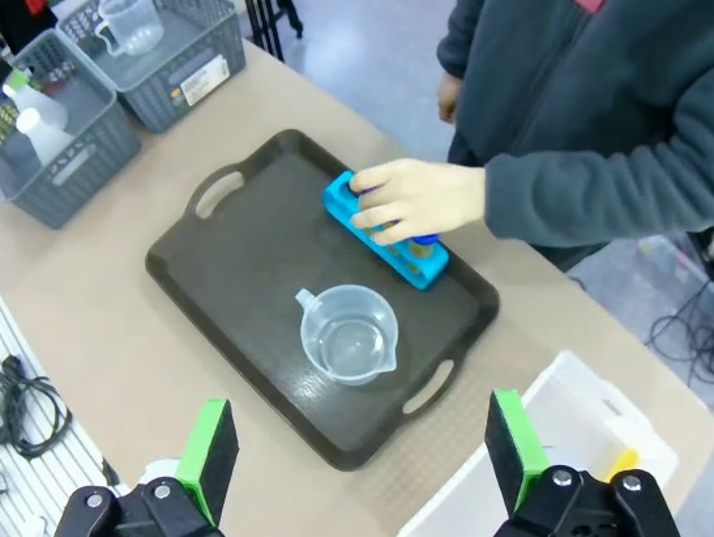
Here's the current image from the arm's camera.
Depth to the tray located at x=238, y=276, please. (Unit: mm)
606 mm.
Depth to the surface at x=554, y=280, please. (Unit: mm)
596 mm.
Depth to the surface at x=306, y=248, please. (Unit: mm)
616 mm.
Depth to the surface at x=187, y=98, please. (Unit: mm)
679 mm.
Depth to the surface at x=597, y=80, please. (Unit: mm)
428 mm.
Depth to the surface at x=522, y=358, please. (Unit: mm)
564 mm.
